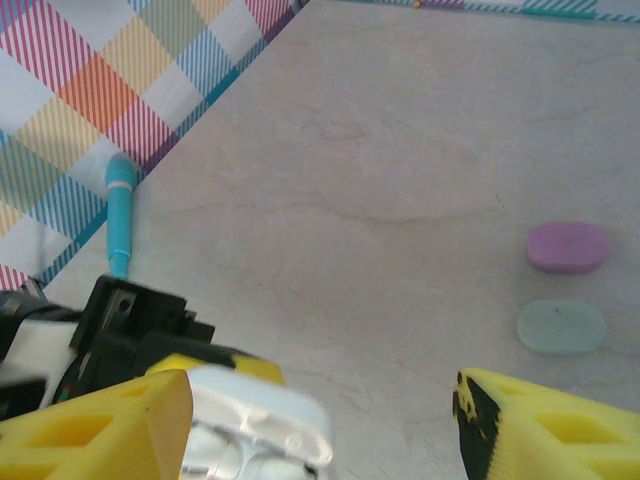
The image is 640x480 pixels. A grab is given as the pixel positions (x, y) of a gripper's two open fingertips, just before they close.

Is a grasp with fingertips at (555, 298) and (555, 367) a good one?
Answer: Yes

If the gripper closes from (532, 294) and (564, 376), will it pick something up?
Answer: Yes

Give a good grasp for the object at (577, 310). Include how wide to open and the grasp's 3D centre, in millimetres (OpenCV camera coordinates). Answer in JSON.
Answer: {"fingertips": [[551, 296], [563, 371]], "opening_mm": 61, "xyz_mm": [195, 73, 315]}

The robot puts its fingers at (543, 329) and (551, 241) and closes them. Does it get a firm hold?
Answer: No

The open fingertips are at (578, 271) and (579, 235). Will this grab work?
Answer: No

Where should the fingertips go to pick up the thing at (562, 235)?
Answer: [[553, 214], [581, 295]]

